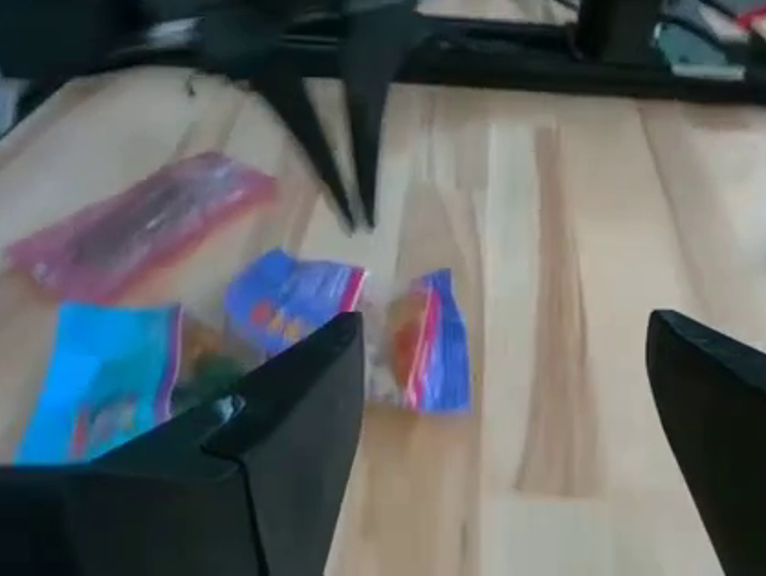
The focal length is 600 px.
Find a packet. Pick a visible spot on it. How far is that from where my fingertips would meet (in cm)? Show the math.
Where the fingertips would meet: at (524, 342), depth: about 10.9 cm
Packet: at (88, 255), depth: about 25.9 cm
Forward = object depth - fingertip depth = 25.9 - 10.9 = 15.0 cm
Right of the fingertips: about -17.6 cm
Down from the fingertips: about -1.2 cm
Total distance = sqrt(forward^2 + right^2 + down^2) = sqrt(15.0^2 + (-17.6)^2 + (-1.2)^2) = 23.2 cm
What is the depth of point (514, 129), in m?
0.37
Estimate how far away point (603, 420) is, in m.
0.22
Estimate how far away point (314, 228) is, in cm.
29.1
